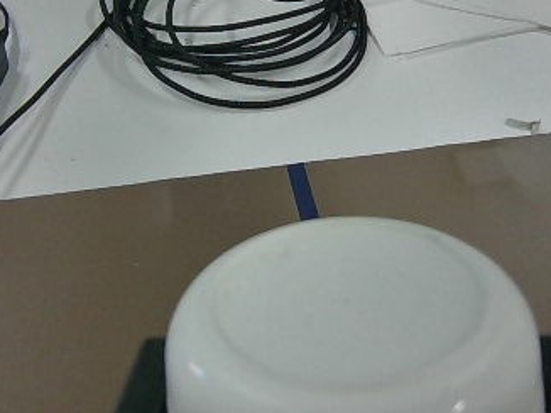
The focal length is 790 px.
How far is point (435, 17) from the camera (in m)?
0.677
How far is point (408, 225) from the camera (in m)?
0.143
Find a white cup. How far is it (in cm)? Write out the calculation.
Location: (352, 357)
Endpoints: (166, 357), (538, 357)
Apparent size = 538 - 166 = 372 px
Physical size ≈ 5.6 cm
Distance = focal length · physical size / apparent size = 790 · 5.6 / 372 = 11.9 cm
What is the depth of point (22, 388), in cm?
34.7
